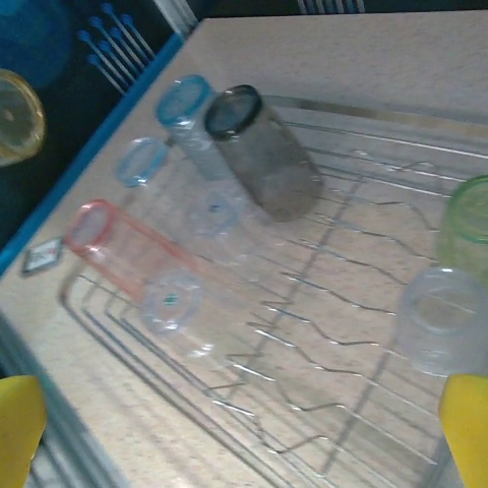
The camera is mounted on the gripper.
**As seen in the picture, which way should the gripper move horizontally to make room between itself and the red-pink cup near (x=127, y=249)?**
Right

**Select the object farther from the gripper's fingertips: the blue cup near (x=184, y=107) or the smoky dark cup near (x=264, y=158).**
The blue cup

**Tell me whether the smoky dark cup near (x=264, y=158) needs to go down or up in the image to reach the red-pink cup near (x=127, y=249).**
Down

